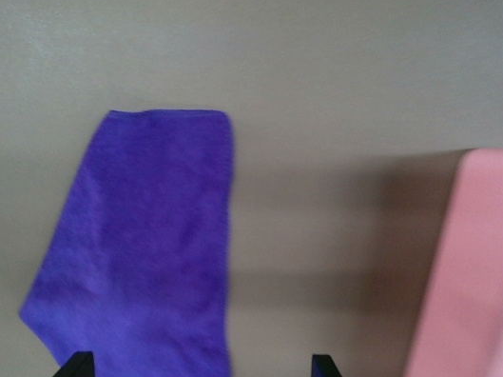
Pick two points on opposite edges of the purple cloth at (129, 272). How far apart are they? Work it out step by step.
True size ~ 15.5 cm
Edge pixels: (38, 272), (226, 273)
Apparent size = sqrt((226 - 38)**2 + (273 - 272)**2) = 188 px
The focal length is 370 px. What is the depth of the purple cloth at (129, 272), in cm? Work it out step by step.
Depth = focal length * true size / apparent size = 370 * 15.5 / 188 = 30.5 cm
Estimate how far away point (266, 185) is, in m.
0.282
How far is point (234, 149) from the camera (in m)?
0.274
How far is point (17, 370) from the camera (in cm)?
33.6
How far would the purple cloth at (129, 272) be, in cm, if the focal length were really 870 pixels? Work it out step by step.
Depth = focal length * true size / apparent size = 870 * 15.5 / 188 = 71.7 cm
